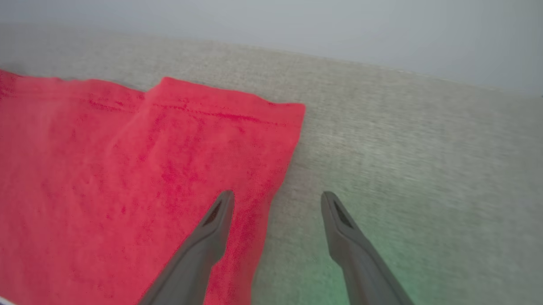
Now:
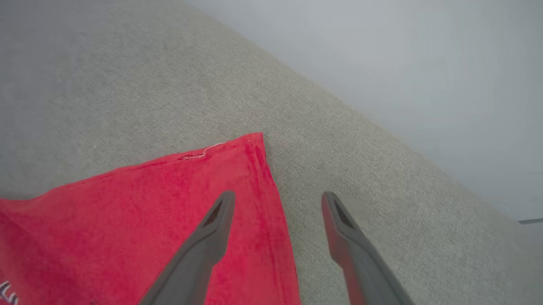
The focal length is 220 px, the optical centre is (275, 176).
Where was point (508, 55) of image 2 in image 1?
out of view
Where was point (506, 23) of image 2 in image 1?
out of view
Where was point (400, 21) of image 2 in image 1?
out of view
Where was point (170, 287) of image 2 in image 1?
on the gripper
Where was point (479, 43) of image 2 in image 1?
out of view
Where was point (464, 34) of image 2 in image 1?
out of view
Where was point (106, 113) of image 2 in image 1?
out of view
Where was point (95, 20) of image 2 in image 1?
out of view
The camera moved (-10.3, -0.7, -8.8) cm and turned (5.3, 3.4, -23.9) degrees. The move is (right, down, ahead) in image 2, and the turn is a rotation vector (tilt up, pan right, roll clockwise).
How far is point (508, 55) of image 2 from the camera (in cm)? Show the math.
In image 1: out of view, so can't triangulate
Depth by eye: about 23.2 cm
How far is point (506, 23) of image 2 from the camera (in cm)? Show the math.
In image 1: out of view, so can't triangulate
Depth by eye: about 21.2 cm
